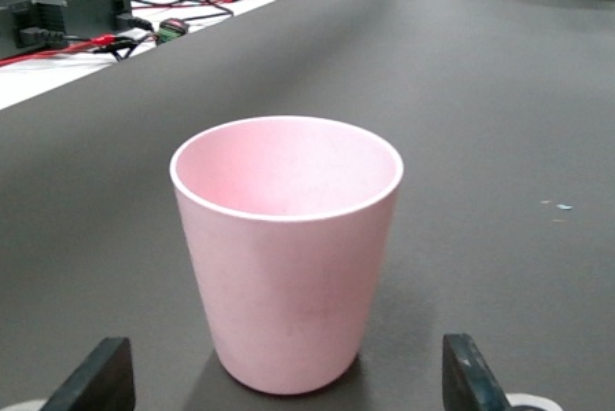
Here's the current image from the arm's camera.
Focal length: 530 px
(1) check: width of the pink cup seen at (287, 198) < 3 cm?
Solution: no
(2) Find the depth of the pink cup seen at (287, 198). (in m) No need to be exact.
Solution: roughly 0.21 m
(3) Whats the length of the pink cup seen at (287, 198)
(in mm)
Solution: roughly 98 mm
